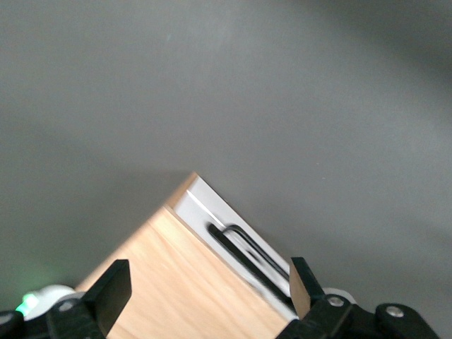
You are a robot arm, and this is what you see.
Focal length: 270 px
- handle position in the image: (239,256)
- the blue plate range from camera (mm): no blue plate in view
